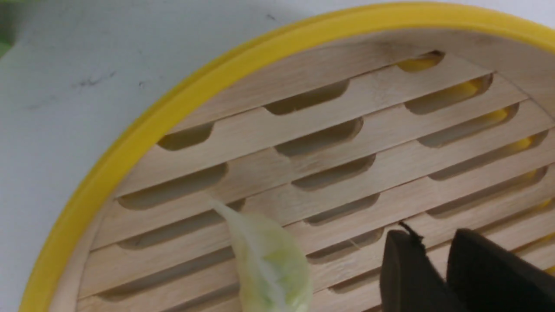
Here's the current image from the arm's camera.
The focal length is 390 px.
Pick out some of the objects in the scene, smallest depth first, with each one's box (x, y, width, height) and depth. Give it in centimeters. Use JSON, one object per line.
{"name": "green object", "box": [212, 201, 101, 111], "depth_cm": 11.7}
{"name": "wooden steamer basket", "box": [21, 3, 534, 309], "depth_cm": 13.9}
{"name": "green object", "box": [0, 39, 11, 18], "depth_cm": 14.3}

